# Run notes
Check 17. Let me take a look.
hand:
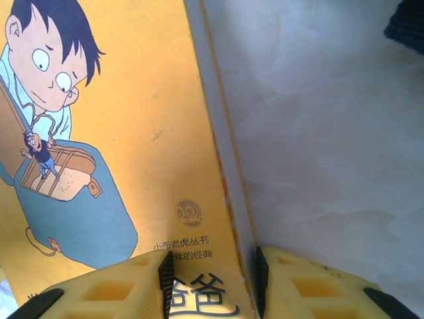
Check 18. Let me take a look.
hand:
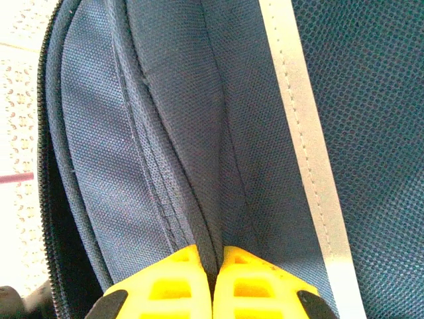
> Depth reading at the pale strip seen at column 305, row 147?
101 millimetres
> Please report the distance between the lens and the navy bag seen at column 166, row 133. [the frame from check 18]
76 millimetres
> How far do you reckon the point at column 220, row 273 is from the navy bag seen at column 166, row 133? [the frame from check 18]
42 millimetres
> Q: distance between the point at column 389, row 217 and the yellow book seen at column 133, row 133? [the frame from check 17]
80 millimetres
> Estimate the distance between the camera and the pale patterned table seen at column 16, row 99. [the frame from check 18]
669 millimetres
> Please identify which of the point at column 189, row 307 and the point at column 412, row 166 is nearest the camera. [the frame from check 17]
the point at column 412, row 166
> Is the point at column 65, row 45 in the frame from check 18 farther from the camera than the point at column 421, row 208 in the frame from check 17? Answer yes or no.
yes
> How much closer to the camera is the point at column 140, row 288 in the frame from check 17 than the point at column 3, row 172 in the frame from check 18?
571 millimetres
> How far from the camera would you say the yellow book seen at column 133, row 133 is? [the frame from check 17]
81 millimetres
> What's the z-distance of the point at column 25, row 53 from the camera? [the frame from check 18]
691 millimetres
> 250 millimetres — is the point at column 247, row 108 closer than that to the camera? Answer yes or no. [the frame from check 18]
yes
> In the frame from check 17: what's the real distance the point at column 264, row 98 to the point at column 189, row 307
76 millimetres
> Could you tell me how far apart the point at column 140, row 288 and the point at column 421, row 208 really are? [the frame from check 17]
78 millimetres
